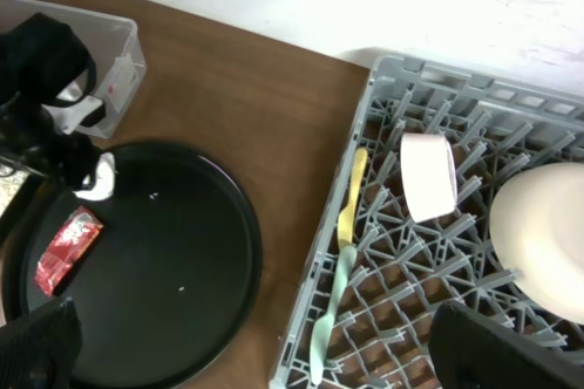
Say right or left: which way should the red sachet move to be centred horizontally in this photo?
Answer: Right
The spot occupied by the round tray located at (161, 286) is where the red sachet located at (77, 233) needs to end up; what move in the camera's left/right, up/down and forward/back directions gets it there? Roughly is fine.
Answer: 13 cm right / 7 cm down / 2 cm back
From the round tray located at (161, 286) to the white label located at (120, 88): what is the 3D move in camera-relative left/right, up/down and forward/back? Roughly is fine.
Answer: 9 cm left / 30 cm up / 9 cm forward
